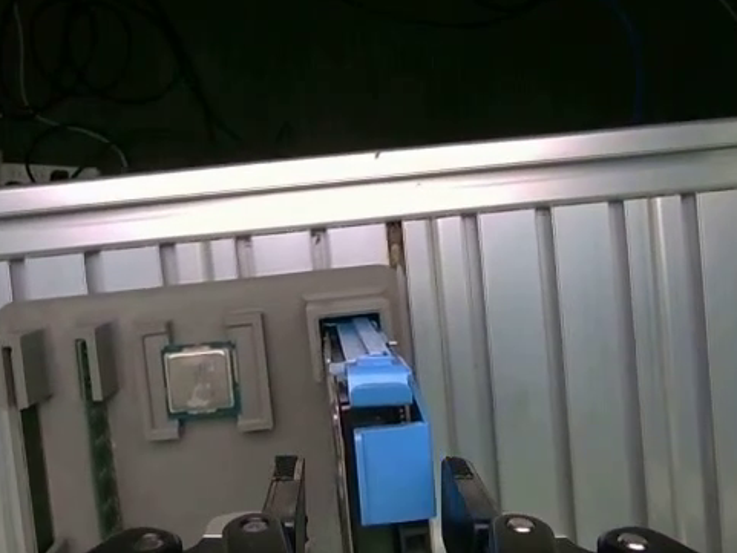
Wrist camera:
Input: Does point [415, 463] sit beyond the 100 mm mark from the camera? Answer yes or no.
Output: Yes
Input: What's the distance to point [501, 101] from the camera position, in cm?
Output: 115.0 cm
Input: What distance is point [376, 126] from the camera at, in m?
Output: 1.136 m
